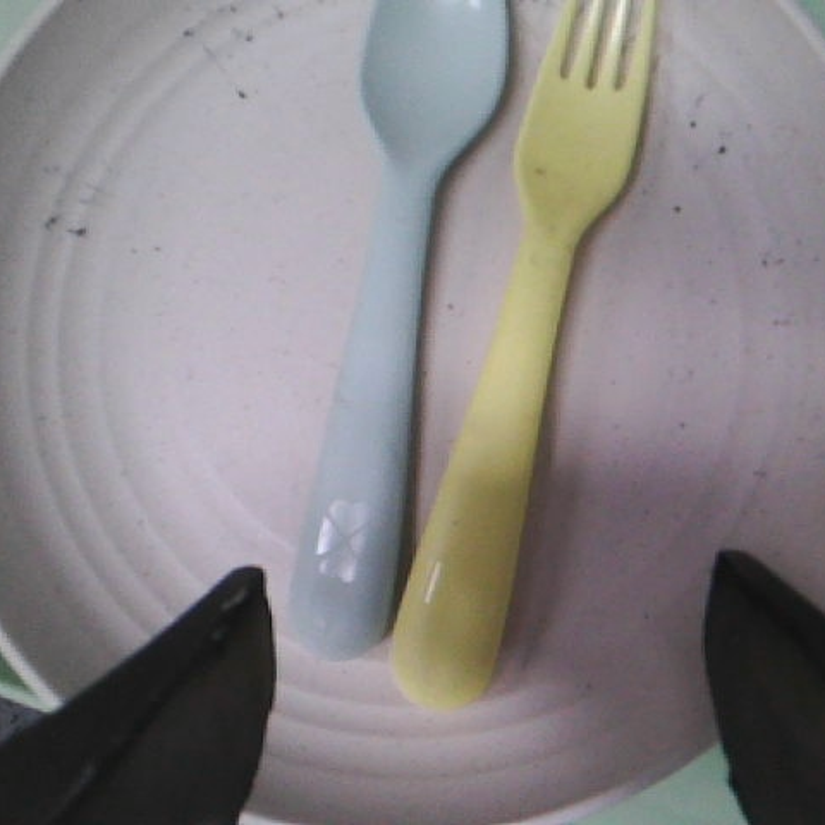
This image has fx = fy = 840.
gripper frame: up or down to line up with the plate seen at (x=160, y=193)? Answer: You'd move up.
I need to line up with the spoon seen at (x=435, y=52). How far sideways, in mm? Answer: 15 mm left.
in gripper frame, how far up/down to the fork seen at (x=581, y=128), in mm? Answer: Go 60 mm up.
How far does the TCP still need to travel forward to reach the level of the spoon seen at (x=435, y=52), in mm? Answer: That'd be 99 mm.
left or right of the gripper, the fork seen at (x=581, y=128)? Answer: Right!
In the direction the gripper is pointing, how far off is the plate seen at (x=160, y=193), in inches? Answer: 3.8 in more.
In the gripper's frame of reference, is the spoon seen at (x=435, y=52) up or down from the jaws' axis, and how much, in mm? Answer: It's 75 mm up in the gripper's frame.
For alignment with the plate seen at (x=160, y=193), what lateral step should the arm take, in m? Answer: It's 0.077 m left.
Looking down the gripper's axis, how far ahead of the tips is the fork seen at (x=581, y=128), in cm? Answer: Approximately 9.5 cm.
